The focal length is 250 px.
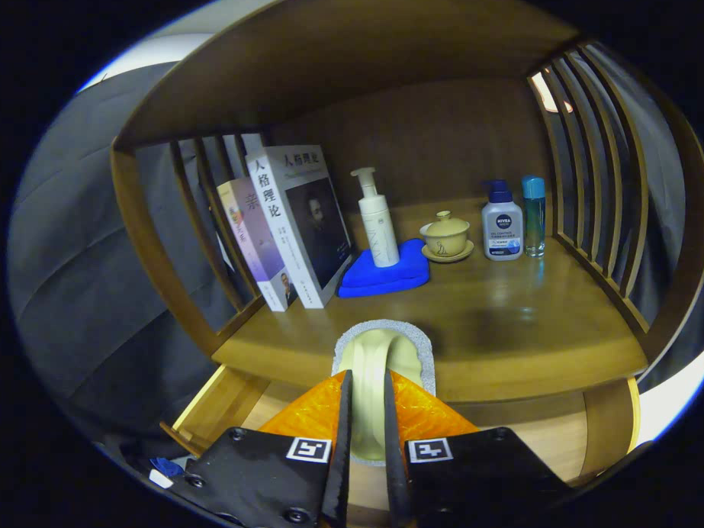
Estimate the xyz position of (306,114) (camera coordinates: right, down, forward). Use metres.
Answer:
(-0.099, -0.349, 0.415)

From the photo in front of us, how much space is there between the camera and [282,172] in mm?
303

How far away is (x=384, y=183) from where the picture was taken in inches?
17.54

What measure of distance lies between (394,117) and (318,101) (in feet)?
0.472

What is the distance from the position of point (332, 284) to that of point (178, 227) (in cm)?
69.6

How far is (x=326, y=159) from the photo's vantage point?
45.3 cm

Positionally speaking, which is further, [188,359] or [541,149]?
[188,359]

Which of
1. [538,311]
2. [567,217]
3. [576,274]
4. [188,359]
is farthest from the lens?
[188,359]

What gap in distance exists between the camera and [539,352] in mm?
169

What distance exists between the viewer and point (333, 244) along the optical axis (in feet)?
1.362

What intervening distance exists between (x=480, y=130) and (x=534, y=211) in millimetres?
189

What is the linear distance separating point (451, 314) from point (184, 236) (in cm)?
86.5

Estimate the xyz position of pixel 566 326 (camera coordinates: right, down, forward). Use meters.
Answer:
(0.220, 0.072, 0.179)

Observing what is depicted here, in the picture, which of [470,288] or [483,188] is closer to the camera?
[470,288]

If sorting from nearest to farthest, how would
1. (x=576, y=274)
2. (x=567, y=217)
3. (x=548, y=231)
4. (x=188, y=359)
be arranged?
(x=576, y=274) < (x=567, y=217) < (x=548, y=231) < (x=188, y=359)

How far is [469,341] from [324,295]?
220 mm

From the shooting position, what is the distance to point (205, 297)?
0.780 metres

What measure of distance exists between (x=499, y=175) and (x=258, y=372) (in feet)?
1.653

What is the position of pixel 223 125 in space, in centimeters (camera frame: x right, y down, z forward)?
(-22.8, -27.5, 32.5)

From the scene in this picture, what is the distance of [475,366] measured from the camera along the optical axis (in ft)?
0.613

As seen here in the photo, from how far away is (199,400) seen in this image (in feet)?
0.805

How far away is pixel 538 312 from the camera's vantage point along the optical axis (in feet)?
0.707

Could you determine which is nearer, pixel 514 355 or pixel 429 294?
pixel 514 355
